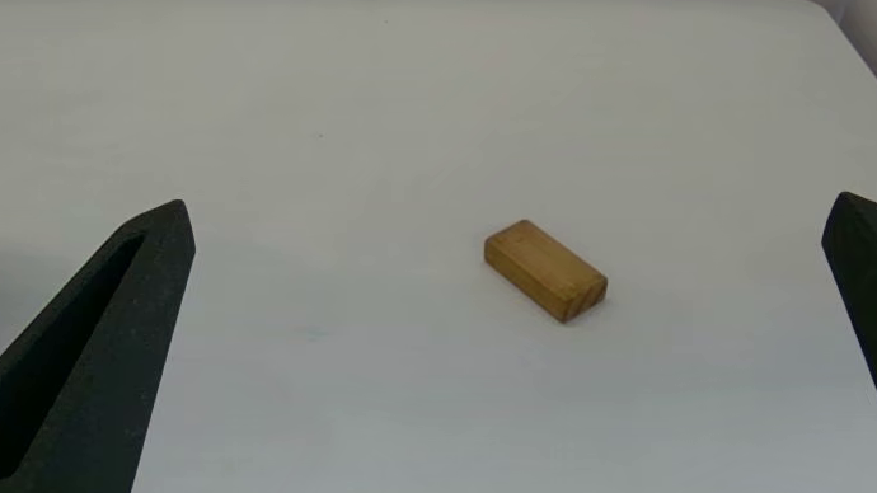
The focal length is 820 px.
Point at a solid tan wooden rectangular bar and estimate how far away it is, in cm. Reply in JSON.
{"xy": [561, 282], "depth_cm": 38.7}
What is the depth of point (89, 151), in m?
0.507
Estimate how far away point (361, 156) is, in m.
0.500
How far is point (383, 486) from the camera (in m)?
0.318
